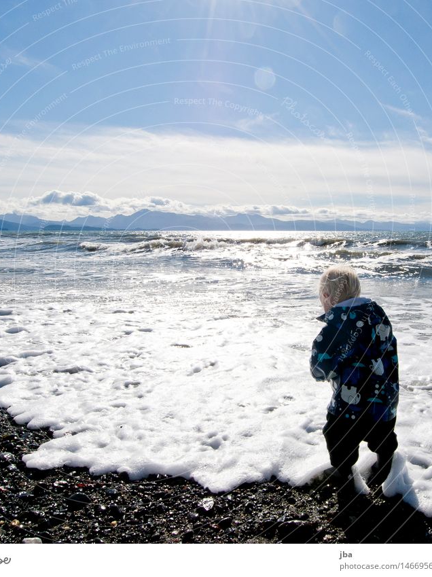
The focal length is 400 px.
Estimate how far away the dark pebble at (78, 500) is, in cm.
325.0
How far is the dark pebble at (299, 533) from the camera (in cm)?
289.1
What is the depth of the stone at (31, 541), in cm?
286.5
